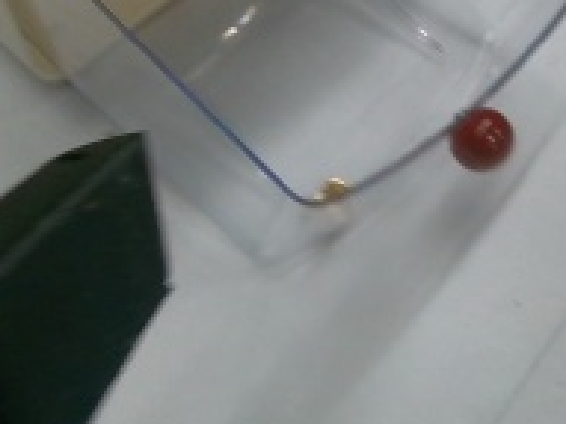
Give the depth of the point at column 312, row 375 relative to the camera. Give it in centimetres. The depth is 16.7 cm.
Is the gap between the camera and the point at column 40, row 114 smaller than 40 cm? Yes.
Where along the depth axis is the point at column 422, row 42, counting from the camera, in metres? Maybe 0.218 m.
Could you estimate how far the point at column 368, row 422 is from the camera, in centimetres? About 16.1 cm.
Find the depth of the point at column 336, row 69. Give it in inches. 8.4 in from the camera.
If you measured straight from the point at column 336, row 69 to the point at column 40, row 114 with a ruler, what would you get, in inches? Roughly 3.5 in.
